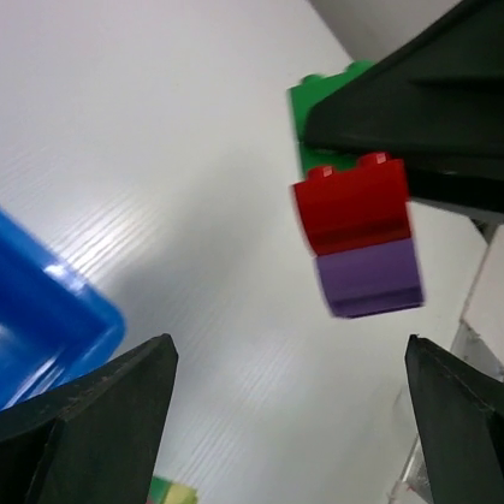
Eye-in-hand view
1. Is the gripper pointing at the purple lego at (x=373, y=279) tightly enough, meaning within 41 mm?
yes
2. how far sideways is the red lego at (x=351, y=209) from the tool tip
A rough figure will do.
right 19 mm
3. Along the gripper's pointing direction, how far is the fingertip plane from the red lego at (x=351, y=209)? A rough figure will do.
approx. 23 mm
